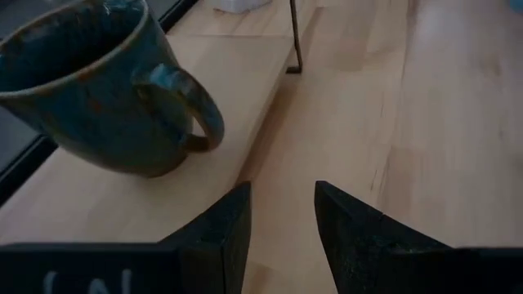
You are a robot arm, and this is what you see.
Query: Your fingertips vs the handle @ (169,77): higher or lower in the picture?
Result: In the picture, the fingertips appear lower than the handle @ (169,77).
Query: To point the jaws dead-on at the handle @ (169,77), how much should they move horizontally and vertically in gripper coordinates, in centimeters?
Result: You'd move 5.6cm to the left and 4.4cm up.
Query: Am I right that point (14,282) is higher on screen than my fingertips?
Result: No.
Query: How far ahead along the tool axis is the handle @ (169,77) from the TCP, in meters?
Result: 0.037m forward.
